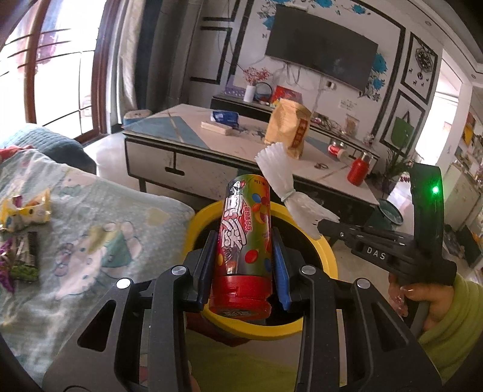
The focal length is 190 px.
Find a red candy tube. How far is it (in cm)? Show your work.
Location: (244, 241)
Edge pixels: (217, 243), (272, 251)
Size in the image = sqrt((272 - 217)**2 + (251 - 243)**2) = 56 px
Real size ~ 3.1 cm
Depth = focal length * real size / size in the image = 190 * 3.1 / 56 = 10.5 cm
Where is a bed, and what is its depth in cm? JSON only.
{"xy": [100, 223], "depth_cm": 18.7}
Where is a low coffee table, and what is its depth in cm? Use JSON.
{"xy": [193, 141], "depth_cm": 77.2}
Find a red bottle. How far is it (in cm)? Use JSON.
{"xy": [357, 172], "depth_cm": 78.7}
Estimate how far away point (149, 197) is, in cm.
25.7
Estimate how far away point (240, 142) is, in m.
0.867
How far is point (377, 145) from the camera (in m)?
1.911
